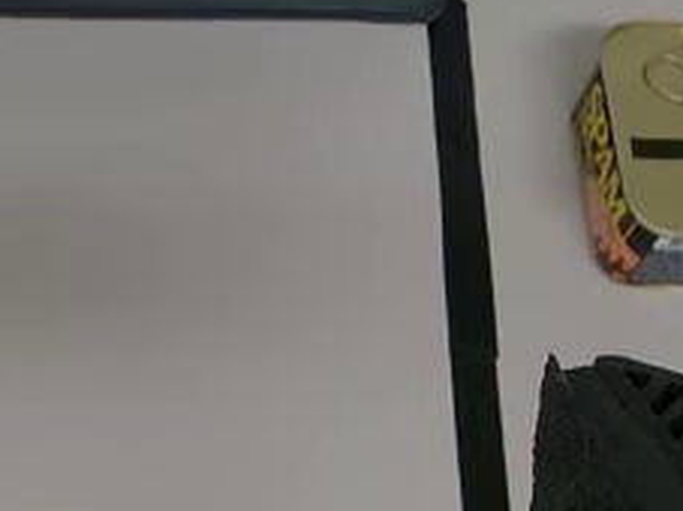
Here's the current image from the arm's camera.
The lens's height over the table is 17 inches.
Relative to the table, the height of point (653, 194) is 2 inches.
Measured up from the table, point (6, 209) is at 0 inches.
